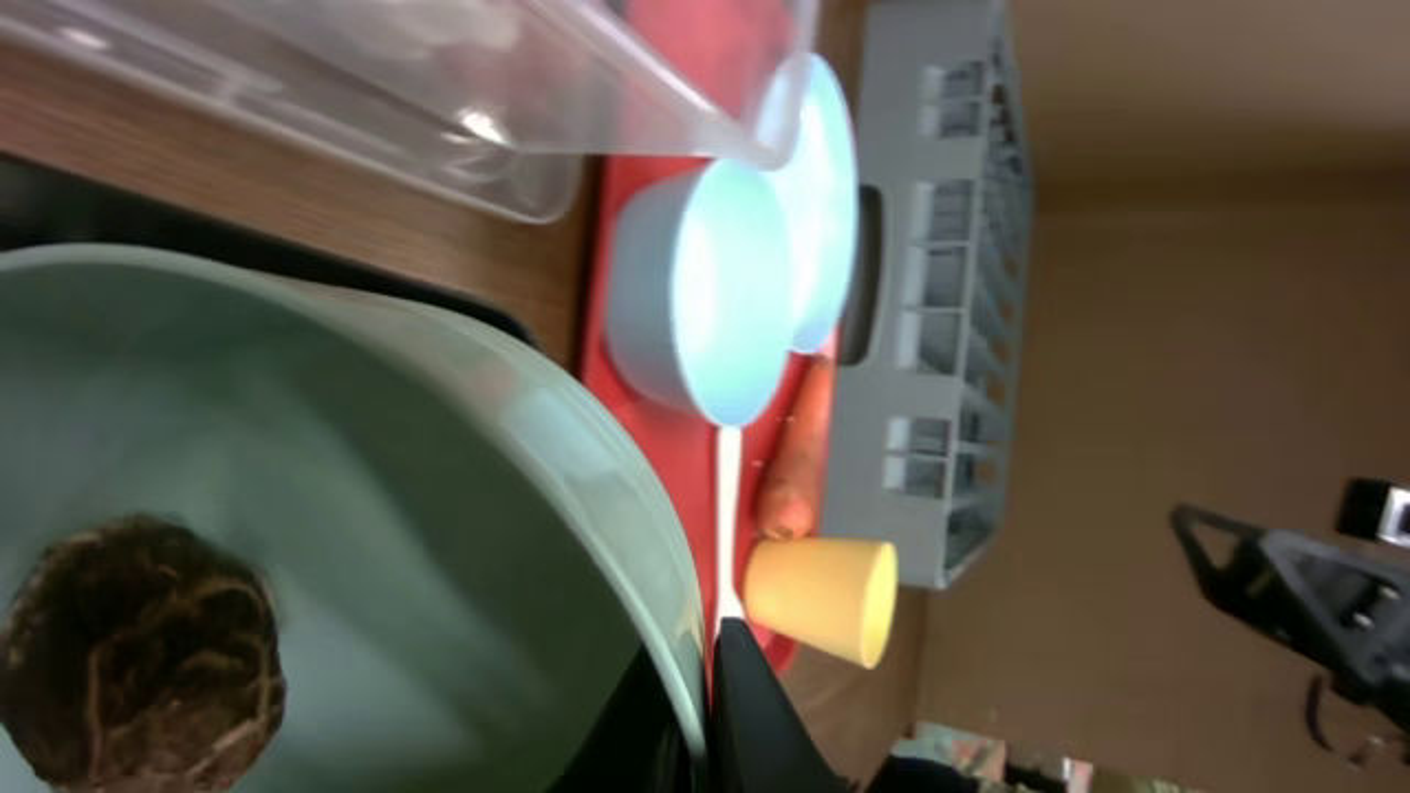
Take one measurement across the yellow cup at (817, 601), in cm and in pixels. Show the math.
Physical size ~ 6.3 cm
Edges: (811, 643), (828, 539)
Size in pixels = sqrt((828 - 811)**2 + (643 - 539)**2) = 105 px
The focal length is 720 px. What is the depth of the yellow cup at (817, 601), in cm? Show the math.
Depth = focal length * physical size / size in pixels = 720 * 6.3 / 105 = 43.2 cm
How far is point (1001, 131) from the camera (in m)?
0.700
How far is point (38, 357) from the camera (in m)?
0.089
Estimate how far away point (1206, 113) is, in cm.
71.8
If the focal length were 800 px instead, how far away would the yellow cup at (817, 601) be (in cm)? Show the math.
Depth = focal length * physical size / size in pixels = 800 * 6.3 / 105 = 48.0 cm
